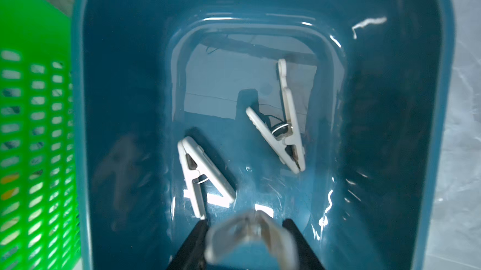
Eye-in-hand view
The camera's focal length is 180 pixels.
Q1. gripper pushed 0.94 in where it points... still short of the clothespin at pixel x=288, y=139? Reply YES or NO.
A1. YES

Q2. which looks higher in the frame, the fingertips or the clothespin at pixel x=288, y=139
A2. the clothespin at pixel x=288, y=139

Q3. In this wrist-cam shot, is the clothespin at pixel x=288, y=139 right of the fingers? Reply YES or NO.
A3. YES

